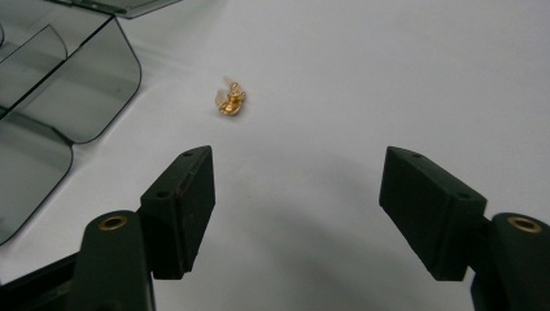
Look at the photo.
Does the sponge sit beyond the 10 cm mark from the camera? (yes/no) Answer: not visible
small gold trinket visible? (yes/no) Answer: yes
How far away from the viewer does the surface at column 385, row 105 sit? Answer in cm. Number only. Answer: 17
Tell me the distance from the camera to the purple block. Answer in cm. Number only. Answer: purple block not visible
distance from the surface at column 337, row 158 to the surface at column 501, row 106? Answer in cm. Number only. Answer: 11
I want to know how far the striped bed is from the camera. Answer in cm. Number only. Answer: can't see any striped bed
